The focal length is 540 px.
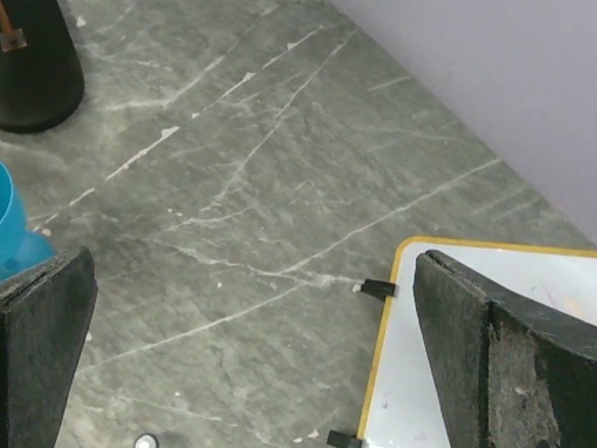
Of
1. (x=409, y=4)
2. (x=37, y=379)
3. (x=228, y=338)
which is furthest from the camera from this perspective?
(x=409, y=4)

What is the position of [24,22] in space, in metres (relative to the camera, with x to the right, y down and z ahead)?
(-0.306, -0.223, 0.573)

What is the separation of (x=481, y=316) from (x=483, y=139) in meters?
0.599

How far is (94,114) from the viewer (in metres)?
0.572

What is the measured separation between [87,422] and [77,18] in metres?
0.443

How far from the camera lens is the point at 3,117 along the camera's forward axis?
0.534 metres

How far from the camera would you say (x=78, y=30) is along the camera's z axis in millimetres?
604

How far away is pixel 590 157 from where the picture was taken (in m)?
0.570

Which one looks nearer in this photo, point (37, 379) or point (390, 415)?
point (37, 379)

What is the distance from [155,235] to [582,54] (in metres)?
0.444

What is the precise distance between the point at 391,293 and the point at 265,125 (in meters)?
0.233

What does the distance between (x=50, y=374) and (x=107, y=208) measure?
44.9cm

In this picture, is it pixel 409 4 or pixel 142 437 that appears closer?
pixel 142 437

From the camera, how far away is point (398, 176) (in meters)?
0.621

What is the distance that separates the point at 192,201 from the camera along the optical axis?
22.11 inches

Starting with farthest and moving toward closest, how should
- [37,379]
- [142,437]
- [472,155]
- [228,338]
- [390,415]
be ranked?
[472,155] → [228,338] → [390,415] → [142,437] → [37,379]

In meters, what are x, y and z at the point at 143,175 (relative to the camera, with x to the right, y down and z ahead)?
(-0.163, -0.051, 0.560)

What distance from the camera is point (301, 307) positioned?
547mm

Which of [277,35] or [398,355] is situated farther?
[277,35]

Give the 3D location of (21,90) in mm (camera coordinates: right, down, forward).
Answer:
(-292, -141, 547)

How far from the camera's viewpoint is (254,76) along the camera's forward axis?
63.0 centimetres

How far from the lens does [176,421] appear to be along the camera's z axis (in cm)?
48.8

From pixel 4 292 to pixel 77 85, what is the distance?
0.519m
